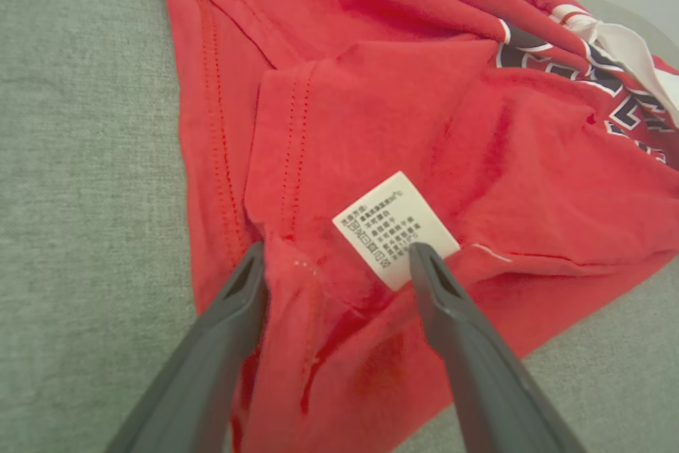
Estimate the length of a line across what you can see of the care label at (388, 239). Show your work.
Real size ≈ 2.7 cm
Edges: (363, 259), (430, 207)
Size in pixels = √((430 - 363)² + (259 - 207)²) = 85 px
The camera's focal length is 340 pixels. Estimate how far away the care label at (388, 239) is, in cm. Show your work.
Distance = focal length · real size / size in pixels = 340 · 2.7 / 85 = 10.8 cm
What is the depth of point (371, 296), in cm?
11.4
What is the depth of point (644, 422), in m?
0.15
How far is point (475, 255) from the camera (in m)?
0.11
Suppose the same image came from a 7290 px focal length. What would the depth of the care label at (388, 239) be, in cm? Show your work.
Distance = focal length · real size / size in pixels = 7290 · 2.7 / 85 = 231.6 cm
